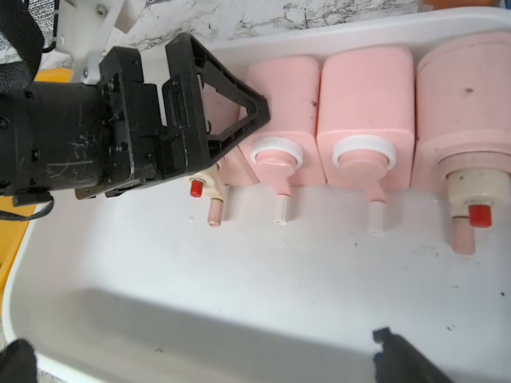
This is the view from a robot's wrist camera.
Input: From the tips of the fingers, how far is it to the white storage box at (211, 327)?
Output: Measured at the fingertips, my distance to the white storage box is 186mm.
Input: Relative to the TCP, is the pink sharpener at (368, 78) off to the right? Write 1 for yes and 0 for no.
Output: 1
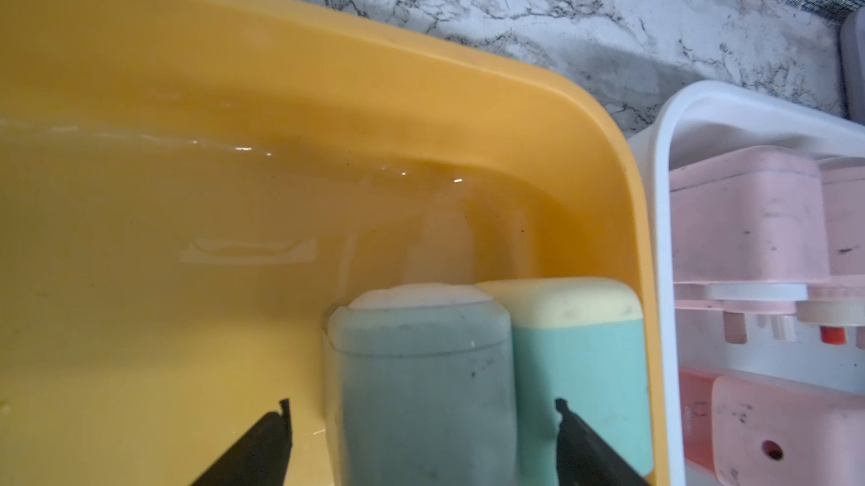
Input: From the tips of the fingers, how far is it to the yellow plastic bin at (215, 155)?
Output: Measured at the fingertips, my distance to the yellow plastic bin is 136mm.
